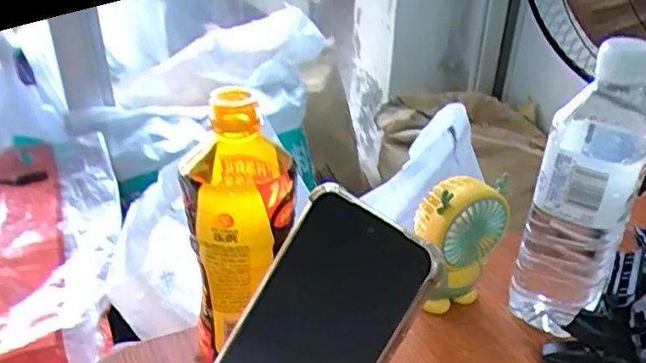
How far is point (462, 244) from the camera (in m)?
0.438
